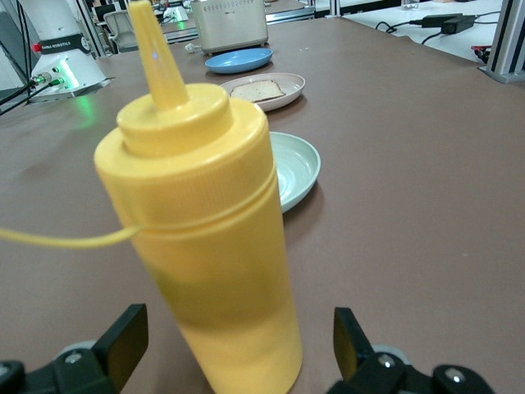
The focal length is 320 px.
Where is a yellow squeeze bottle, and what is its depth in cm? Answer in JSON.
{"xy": [184, 164], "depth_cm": 9.4}
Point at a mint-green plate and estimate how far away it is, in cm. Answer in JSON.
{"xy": [298, 159], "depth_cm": 39.1}
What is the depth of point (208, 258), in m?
0.111
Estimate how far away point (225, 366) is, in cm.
15.8
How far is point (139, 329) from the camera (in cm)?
14.2
